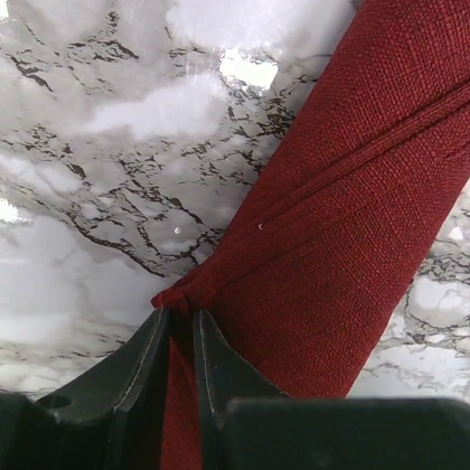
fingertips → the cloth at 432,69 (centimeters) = 10.9
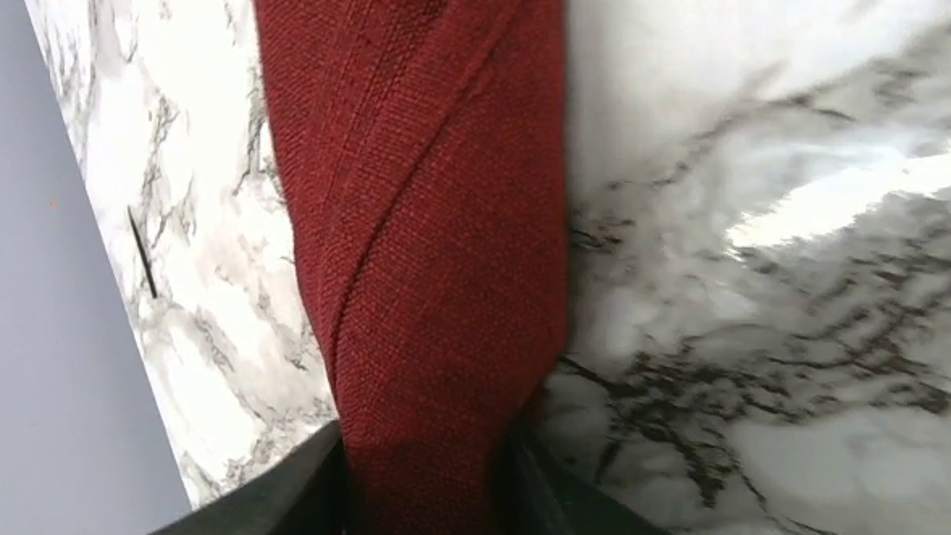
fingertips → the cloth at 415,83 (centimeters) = 7.8
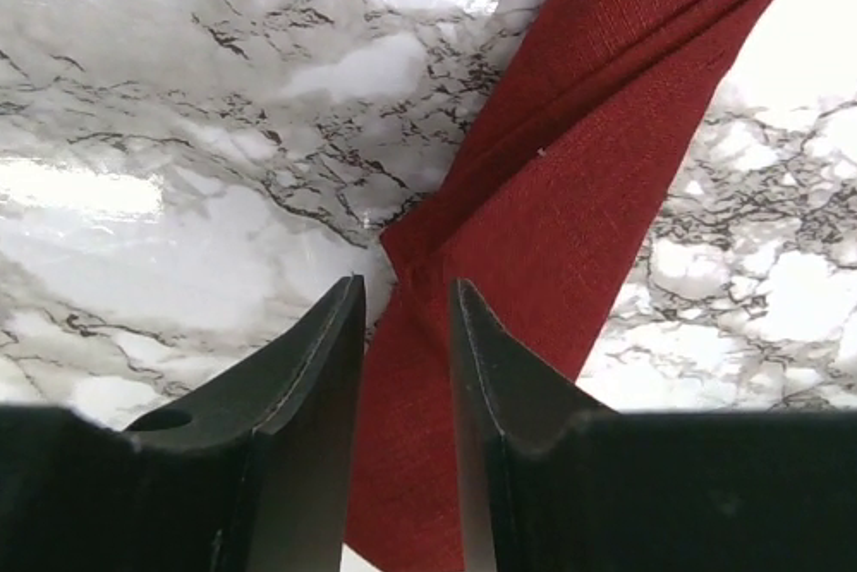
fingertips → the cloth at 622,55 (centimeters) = 8.1
